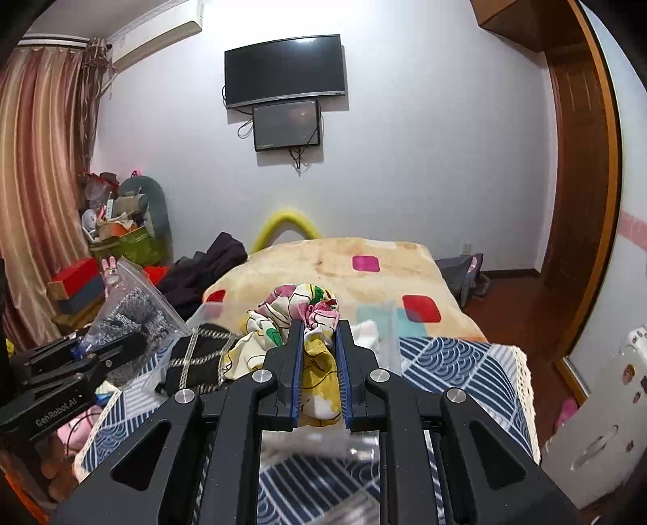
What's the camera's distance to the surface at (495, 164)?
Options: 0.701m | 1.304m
1.304m
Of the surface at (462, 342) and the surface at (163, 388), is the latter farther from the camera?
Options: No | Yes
No
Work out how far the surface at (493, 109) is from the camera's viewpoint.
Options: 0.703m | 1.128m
1.128m
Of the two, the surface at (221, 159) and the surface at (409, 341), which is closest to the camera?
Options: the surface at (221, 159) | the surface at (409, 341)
the surface at (409, 341)
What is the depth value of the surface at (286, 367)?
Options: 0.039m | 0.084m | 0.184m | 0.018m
0.084m
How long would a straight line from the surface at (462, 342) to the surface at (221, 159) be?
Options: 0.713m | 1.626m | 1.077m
1.626m
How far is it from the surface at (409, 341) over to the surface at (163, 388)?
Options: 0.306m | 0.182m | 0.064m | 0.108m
0.306m
